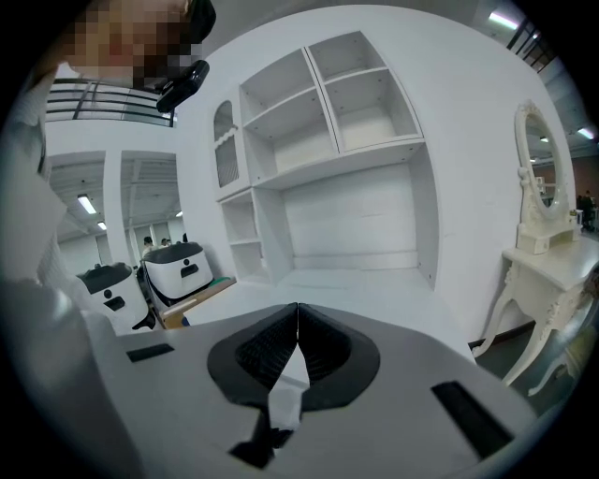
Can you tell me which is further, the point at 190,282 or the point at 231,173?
the point at 190,282

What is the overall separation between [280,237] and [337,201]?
363 millimetres

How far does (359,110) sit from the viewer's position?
1.787 ft

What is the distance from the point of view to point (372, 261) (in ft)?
2.22

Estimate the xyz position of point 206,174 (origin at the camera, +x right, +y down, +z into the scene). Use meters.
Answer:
(-0.900, -0.591, 1.153)

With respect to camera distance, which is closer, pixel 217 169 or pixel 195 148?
pixel 217 169

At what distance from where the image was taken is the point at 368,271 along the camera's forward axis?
66.2 centimetres

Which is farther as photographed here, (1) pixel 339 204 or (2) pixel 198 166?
(2) pixel 198 166

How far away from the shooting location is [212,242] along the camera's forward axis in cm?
129.6

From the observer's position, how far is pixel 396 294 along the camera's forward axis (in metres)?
0.44

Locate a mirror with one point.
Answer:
(541, 161)

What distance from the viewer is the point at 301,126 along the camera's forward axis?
67.3 cm

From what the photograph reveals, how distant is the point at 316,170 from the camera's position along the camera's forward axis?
56.1cm

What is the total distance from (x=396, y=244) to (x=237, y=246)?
0.89m

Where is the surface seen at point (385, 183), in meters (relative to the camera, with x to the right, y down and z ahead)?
(0.409, -0.248, 0.593)

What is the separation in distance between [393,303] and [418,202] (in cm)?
42.8

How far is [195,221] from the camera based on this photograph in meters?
1.41

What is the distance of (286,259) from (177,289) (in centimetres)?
91.7
